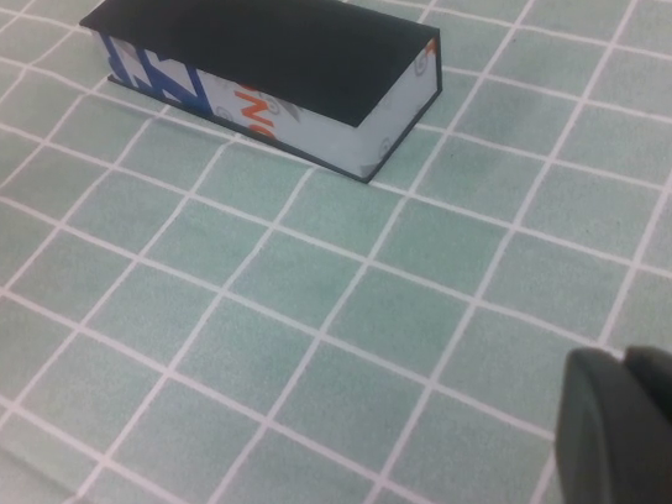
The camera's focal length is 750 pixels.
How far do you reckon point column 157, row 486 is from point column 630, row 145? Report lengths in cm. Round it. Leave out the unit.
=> 25
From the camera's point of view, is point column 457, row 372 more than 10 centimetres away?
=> Yes.
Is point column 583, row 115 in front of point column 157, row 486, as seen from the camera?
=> No.
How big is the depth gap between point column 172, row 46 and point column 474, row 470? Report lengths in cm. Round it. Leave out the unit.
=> 11
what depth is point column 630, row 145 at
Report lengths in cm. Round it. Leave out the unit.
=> 34
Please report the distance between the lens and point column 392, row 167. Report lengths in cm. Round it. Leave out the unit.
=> 35
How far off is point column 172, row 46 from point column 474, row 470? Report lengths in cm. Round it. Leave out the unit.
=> 25
